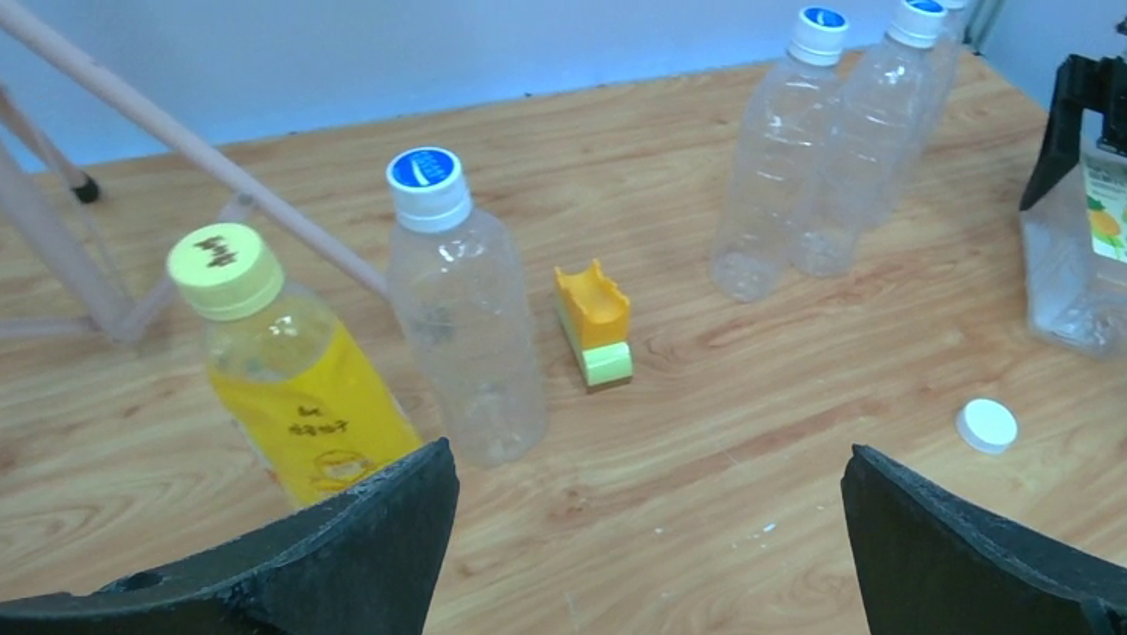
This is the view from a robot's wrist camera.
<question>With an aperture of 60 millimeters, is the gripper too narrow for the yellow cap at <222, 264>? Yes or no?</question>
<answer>no</answer>
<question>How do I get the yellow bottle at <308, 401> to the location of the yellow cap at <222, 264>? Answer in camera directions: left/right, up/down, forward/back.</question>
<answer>left: 7 millimeters, then up: 45 millimeters, then back: 41 millimeters</answer>
